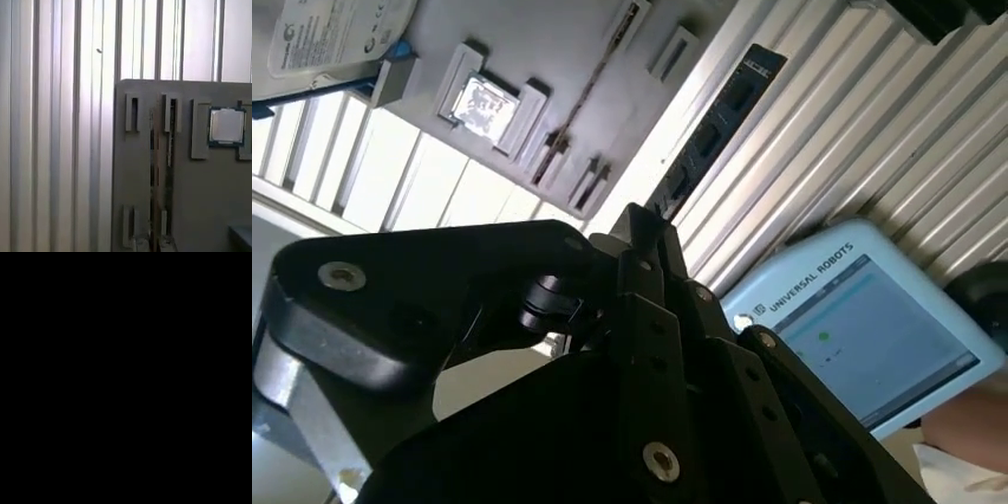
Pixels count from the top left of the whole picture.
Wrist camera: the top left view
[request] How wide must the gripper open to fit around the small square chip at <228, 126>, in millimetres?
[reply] The small square chip at <228, 126>: about 32 mm.
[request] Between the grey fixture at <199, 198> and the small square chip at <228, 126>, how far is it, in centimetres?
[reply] Looks like 7.7 cm.
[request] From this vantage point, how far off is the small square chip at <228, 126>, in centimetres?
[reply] Somewhere near 34.6 cm.
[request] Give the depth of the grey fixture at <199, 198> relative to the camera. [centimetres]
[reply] Looks like 36.1 cm.
